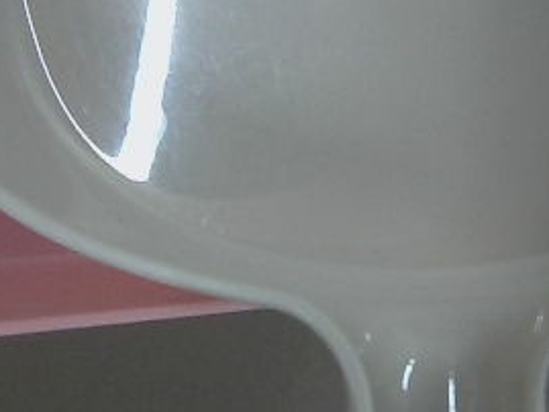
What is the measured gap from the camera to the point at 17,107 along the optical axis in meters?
0.203

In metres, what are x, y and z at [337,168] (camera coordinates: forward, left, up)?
(0.207, -0.014, 0.008)

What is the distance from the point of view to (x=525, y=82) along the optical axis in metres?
0.207

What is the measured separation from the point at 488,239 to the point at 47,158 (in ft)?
0.304

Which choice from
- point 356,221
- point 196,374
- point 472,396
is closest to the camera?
point 472,396

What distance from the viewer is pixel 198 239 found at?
7.87 inches

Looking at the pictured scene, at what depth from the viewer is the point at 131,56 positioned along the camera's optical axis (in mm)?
214

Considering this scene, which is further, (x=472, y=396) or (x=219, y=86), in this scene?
(x=219, y=86)

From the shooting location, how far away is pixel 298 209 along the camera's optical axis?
20.6 centimetres

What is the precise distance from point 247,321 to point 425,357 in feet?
0.836

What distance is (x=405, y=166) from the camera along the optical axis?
0.206 m

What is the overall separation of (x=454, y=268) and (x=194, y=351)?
224 mm

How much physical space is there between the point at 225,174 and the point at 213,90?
0.063 feet

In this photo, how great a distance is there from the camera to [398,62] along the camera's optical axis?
21.0 centimetres

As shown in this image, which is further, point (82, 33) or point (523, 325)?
point (82, 33)

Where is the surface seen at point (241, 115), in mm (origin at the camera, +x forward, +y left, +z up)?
(211, 7, 20)

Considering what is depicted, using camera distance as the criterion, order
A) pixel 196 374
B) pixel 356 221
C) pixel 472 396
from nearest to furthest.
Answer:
pixel 472 396 → pixel 356 221 → pixel 196 374

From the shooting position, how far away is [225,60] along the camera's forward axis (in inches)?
8.38

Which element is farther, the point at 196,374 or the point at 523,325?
the point at 196,374

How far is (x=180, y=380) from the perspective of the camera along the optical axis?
0.399 m

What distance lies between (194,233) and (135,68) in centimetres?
4.1

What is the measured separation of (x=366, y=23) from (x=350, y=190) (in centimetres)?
3.8

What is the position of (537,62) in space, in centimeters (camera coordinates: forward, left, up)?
(20.7, -5.9, 3.2)
